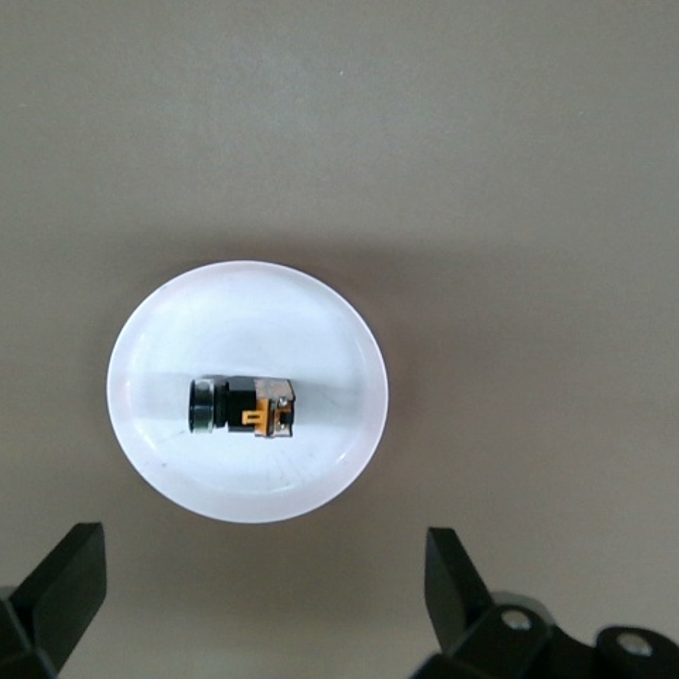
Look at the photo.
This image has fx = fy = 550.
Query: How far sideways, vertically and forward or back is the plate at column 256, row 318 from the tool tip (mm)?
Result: Left 20 millimetres, up 51 millimetres, forward 208 millimetres
